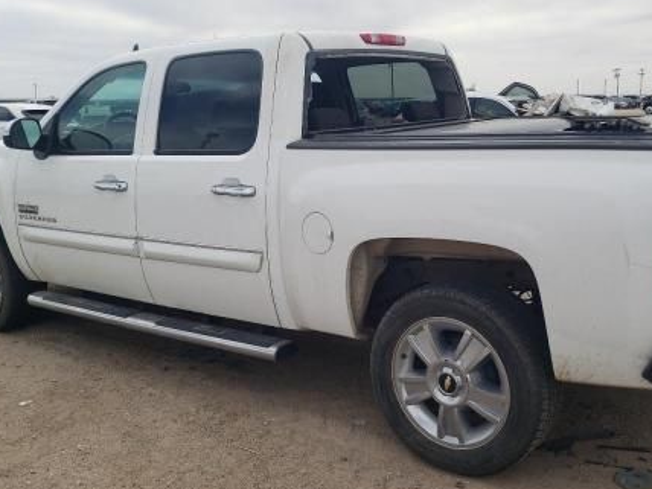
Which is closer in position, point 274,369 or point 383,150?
point 383,150

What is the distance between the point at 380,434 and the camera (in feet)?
12.0

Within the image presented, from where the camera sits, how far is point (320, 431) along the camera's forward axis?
3721 millimetres

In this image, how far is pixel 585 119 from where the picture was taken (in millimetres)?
3088

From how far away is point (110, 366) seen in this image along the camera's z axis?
4.74 m

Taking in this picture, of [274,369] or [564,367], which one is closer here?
[564,367]

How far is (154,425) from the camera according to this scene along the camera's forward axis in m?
3.87

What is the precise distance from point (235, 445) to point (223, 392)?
0.68 m

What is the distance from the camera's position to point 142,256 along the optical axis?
425cm

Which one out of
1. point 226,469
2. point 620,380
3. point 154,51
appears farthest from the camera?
point 154,51

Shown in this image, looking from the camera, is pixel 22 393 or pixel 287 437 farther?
pixel 22 393

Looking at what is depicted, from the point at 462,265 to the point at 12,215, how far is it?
319 cm

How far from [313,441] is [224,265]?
3.22 feet

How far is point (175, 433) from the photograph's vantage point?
12.4ft

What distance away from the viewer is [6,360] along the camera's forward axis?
4.91 meters

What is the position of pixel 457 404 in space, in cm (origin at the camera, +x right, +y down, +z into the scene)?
(57, 69, 317)

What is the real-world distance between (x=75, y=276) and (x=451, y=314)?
272 centimetres

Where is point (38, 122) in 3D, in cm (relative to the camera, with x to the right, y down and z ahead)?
(-182, -78, 486)

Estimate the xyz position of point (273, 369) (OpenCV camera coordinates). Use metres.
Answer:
(-0.32, 0.77, 4.59)

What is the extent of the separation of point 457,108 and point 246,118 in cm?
174

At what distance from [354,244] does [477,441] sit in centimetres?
100

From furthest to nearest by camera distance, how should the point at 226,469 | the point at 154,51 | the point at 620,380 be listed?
the point at 154,51 → the point at 226,469 → the point at 620,380

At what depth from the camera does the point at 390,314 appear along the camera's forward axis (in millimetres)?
3301
